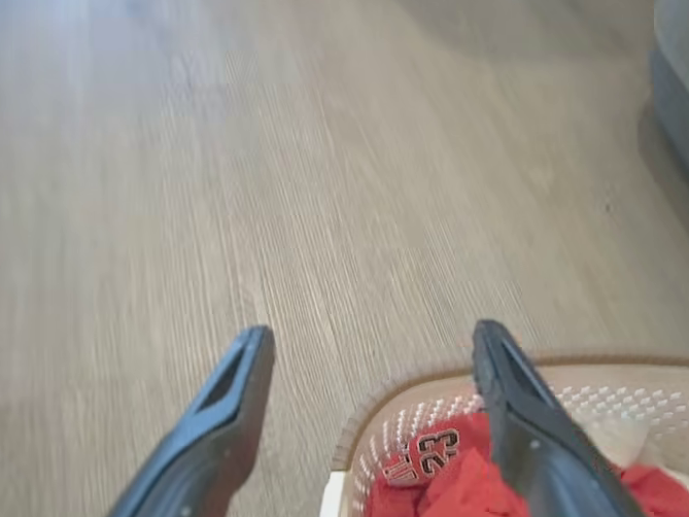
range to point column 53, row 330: 48 centimeters
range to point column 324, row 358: 46 centimeters
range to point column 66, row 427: 44 centimeters
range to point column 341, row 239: 52 centimeters
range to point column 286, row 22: 68 centimeters
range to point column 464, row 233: 52 centimeters
